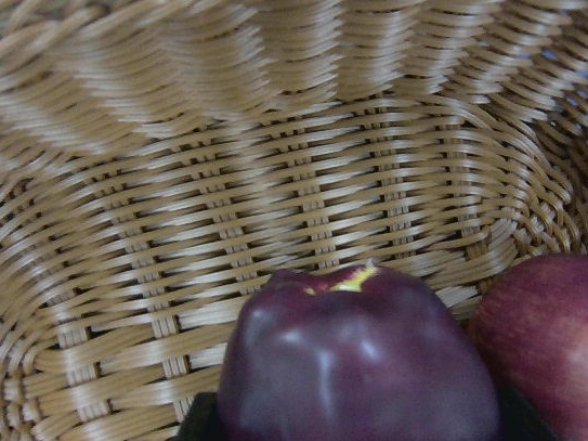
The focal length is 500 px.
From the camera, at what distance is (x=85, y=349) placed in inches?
7.20

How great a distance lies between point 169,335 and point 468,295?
11.7 cm

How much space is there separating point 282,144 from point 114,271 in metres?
0.075

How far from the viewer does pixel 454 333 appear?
138mm

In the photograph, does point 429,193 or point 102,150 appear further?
point 429,193

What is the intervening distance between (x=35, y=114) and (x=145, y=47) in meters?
0.039

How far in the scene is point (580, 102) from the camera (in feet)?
0.587

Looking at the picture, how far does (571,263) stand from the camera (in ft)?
0.519

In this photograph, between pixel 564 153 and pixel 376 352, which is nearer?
pixel 376 352

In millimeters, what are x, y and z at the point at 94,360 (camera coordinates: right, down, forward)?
(-72, 50, 184)

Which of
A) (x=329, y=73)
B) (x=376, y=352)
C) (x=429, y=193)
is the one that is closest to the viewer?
(x=376, y=352)

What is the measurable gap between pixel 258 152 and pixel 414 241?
69mm

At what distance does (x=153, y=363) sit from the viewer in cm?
18.5

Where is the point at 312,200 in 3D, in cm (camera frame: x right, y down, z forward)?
(0.7, -0.7, 18.7)

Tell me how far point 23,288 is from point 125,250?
37 mm

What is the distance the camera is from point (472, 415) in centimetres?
12.7

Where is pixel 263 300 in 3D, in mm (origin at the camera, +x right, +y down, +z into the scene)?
(-9, 23, 143)

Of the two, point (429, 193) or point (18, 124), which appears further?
point (429, 193)

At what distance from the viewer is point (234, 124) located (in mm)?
182

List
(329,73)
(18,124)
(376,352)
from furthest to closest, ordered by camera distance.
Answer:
(329,73) → (18,124) → (376,352)

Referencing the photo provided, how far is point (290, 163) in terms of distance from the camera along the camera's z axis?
0.186 metres

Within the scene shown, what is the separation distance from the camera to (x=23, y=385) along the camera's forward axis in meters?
0.183

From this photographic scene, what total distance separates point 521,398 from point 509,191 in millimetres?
89
